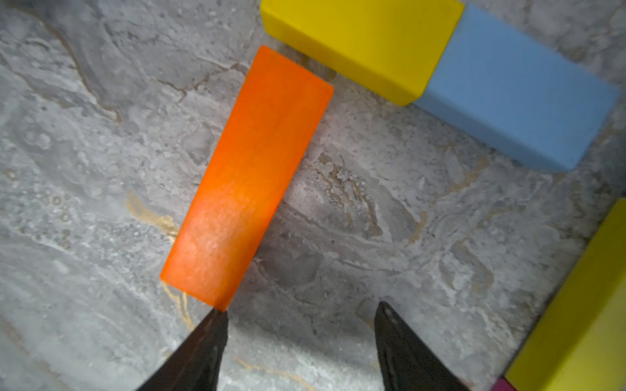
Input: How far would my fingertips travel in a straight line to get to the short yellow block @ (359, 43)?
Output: about 10.0 cm
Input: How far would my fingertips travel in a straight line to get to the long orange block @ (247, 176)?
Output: about 6.2 cm
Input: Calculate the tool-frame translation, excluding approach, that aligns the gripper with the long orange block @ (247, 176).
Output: 2.1 cm left, 5.8 cm up
